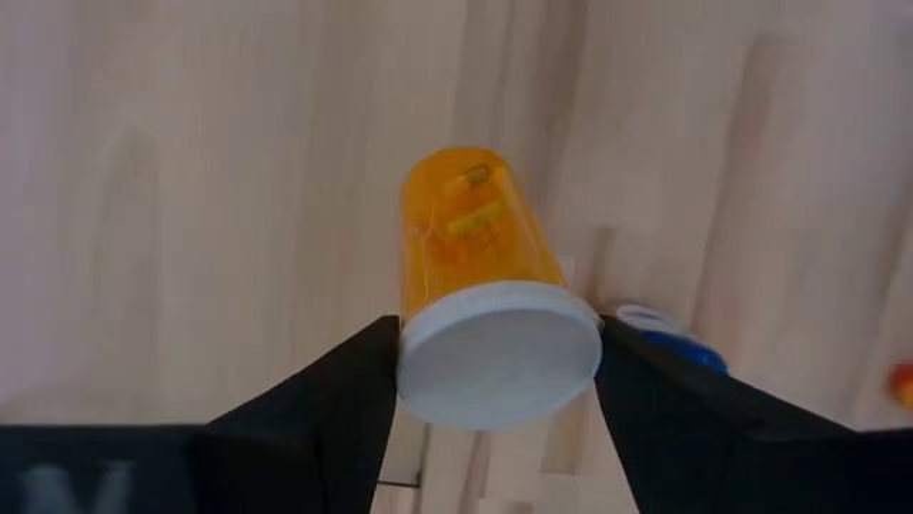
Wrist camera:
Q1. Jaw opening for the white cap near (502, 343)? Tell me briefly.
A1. Maybe 4.2 cm.

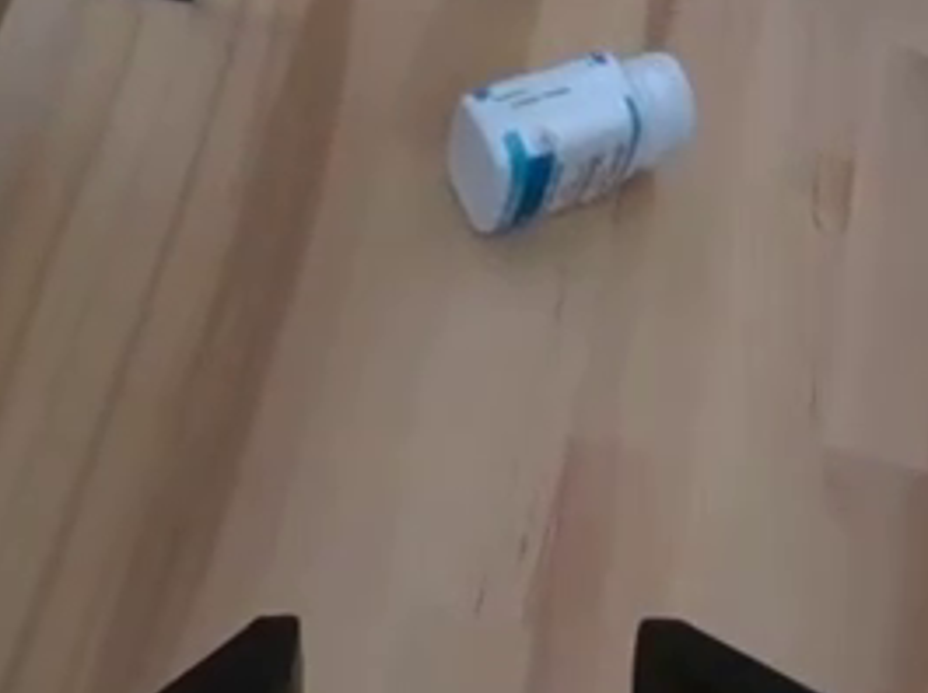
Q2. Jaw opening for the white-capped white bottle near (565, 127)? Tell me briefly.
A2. Maybe 4.8 cm.

